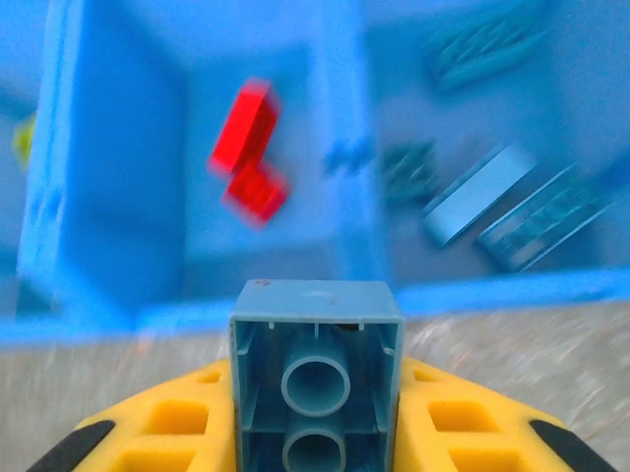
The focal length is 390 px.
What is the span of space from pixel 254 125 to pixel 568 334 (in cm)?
24.2

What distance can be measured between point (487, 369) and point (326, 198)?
152 millimetres

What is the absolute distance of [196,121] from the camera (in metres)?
0.315

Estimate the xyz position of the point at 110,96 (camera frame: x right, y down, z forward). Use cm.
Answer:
(-12.7, -8.3, 23.3)

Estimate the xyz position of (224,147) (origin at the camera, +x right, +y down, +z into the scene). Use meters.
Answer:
(-0.065, -0.060, 0.267)

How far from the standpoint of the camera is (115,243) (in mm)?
221

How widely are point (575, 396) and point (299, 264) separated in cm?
18.5

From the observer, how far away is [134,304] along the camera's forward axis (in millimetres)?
230

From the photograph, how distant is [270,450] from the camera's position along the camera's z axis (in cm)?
8.0

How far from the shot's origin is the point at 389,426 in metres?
0.072

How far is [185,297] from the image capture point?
280 millimetres

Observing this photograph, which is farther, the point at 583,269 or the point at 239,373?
the point at 583,269

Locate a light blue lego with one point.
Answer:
(317, 366)

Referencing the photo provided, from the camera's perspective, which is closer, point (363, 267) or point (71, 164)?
point (363, 267)

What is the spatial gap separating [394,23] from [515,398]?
0.891ft

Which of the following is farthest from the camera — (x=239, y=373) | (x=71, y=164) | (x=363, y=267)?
(x=71, y=164)

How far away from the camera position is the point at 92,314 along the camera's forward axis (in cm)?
21.2

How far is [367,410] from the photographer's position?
0.078 meters
